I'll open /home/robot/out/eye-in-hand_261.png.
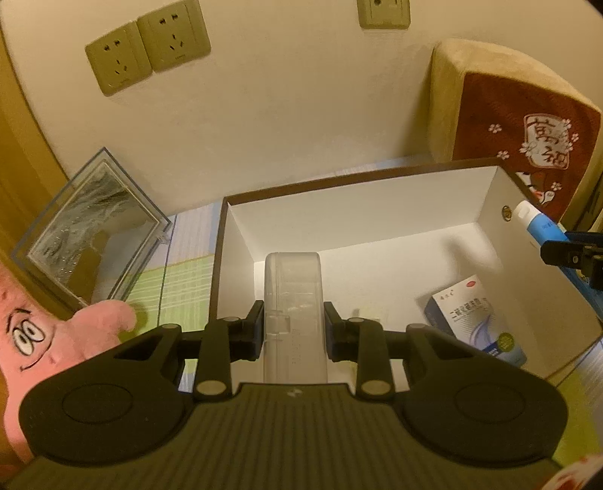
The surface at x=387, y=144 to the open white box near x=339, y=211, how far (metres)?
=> 0.231
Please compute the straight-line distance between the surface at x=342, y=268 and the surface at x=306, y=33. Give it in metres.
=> 0.322
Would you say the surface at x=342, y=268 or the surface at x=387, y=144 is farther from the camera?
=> surface at x=387, y=144
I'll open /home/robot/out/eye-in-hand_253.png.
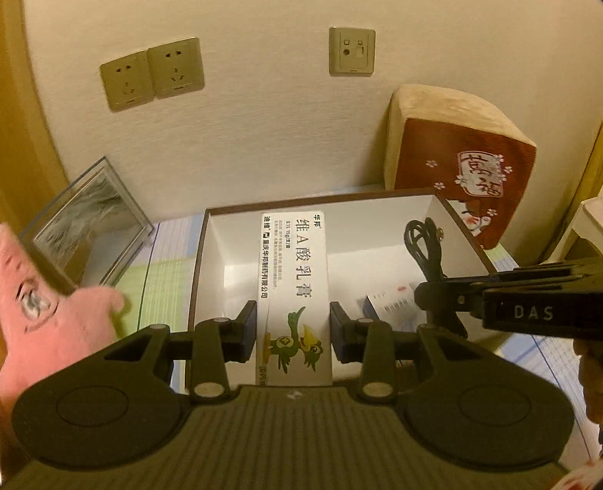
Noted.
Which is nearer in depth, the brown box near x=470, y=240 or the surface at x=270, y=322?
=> surface at x=270, y=322
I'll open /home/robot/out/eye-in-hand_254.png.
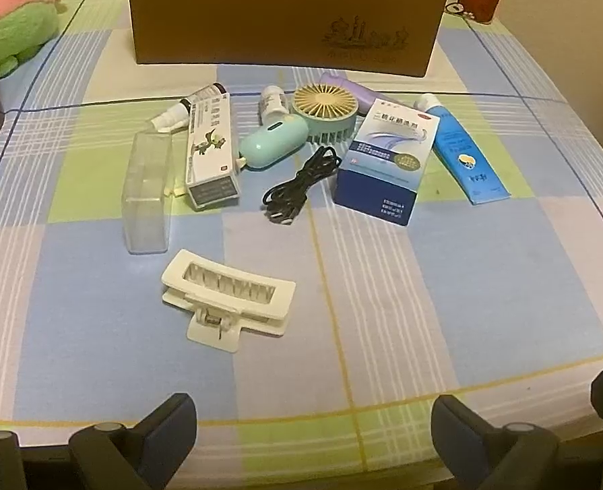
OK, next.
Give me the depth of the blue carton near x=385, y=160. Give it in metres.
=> 0.398
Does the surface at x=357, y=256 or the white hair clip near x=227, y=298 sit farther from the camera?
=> surface at x=357, y=256
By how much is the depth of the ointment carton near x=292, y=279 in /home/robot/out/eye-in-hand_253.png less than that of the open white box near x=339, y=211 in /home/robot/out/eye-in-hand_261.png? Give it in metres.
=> 0.170
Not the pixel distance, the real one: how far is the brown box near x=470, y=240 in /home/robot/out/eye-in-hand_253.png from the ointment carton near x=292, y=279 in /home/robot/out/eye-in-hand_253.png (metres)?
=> 0.292
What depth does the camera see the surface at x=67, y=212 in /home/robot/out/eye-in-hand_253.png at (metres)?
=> 0.333
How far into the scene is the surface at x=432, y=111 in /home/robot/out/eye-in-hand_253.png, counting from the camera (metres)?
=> 0.355
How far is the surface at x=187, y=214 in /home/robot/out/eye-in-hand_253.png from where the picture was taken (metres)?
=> 0.544
